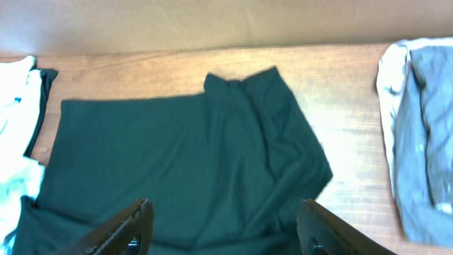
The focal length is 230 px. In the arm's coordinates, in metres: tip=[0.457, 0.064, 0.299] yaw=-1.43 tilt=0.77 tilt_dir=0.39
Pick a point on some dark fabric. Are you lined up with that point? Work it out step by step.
Dark fabric: at (214, 151)
Going straight down, the gripper lands at: (267, 203)
Offset right in the image ≈ -0.093 m
Offset up in the image ≈ 0.091 m
Image right, in the arm's axes = (cos(yaw), sin(yaw)) = (cos(-1.43), sin(-1.43)) = (0.140, -0.990)
Image up, in the arm's axes = (-sin(yaw), cos(yaw)) = (0.990, 0.140)
Move = offset right × image right + offset up × image up = -0.093 × (0.140, -0.990) + 0.091 × (0.990, 0.140) = (0.077, 0.105) m
New position = tip + move = (0.457, 0.064) + (0.077, 0.105) = (0.534, 0.169) m
Length of the move = √(0.077² + 0.105²) = 0.130 m
Lined up (within 0.02 m)? 0.130 ≥ 0.02, so no
